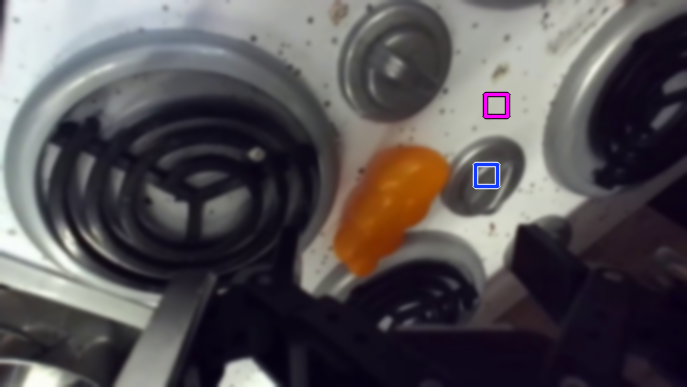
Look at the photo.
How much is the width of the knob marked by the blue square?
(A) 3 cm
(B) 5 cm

(B) 5 cm

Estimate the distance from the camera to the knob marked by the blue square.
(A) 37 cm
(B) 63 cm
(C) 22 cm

(C) 22 cm

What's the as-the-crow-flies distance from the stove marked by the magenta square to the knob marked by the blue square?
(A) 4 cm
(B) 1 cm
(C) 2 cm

(A) 4 cm

